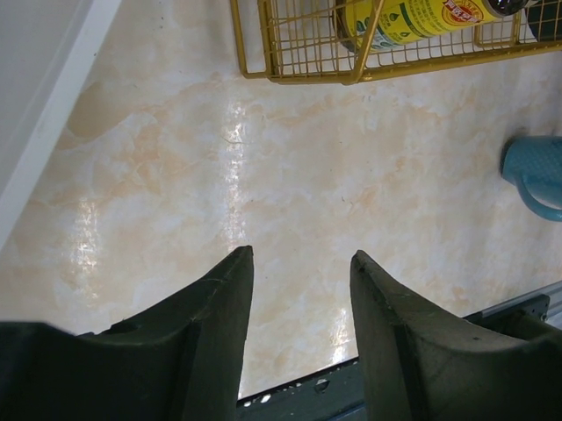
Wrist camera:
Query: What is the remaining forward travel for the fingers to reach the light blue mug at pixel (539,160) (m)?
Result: Roughly 0.232 meters ahead of the tips.
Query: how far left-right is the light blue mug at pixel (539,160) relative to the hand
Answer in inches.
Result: 10.5 inches right or so.
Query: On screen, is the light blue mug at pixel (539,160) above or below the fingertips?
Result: In the photo, the light blue mug at pixel (539,160) is above the fingertips.
